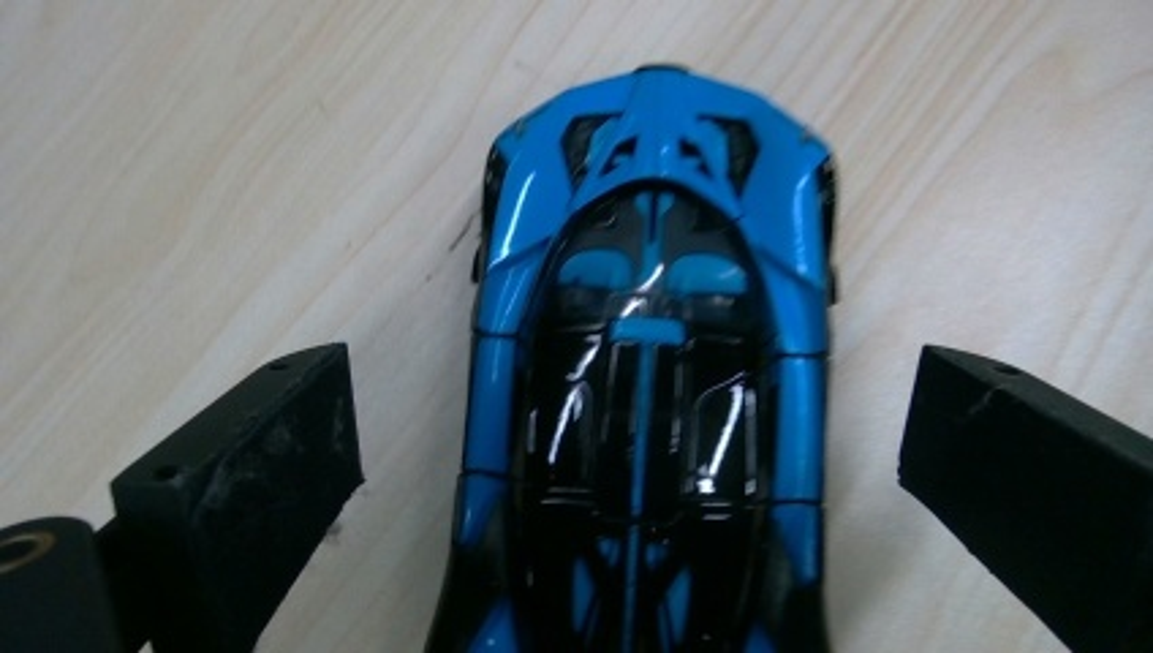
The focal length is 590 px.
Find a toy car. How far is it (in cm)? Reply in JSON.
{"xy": [637, 523], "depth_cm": 9.3}
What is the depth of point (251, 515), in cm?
6.6
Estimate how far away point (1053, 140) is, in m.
0.129
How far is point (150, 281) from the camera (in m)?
0.150
